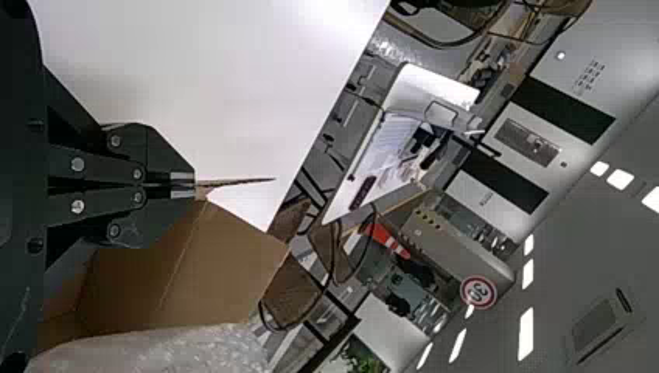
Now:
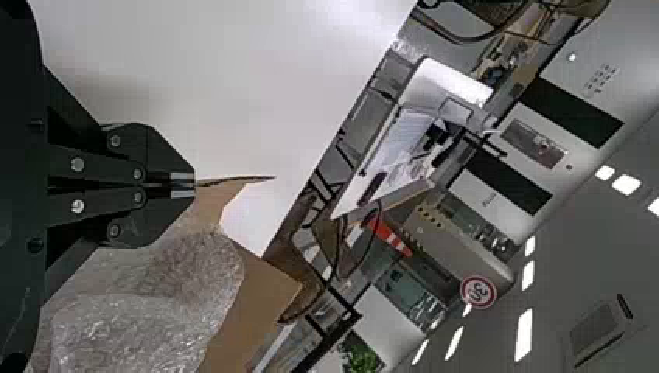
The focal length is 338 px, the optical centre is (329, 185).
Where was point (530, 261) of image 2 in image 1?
[530, 260]
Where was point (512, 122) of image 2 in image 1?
[505, 121]
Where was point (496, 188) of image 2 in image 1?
[493, 188]
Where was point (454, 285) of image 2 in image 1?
[455, 286]
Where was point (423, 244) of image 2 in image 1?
[422, 247]
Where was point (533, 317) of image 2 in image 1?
[535, 316]
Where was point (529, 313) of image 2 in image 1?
[530, 311]
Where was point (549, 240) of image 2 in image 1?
[547, 238]
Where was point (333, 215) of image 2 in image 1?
[325, 219]
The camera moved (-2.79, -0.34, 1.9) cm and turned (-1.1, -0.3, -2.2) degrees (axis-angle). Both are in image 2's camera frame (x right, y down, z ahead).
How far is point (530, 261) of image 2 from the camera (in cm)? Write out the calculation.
In image 1: (530, 260)
Lens distortion: small
Corrected for the turn = (530, 260) rotated by (1.1, 0.3, 2.2) degrees = (529, 261)
Disparity in x = 529 - 530 = -1 px, too small to triangulate
Depth ≈ 713.5 cm
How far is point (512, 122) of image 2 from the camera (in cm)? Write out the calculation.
In image 1: (505, 121)
Lens distortion: small
Corrected for the turn = (505, 121) rotated by (1.1, 0.3, 2.2) degrees = (510, 121)
Disparity in x = 510 - 512 = -2 px, too small to triangulate
Depth ≈ 863.1 cm
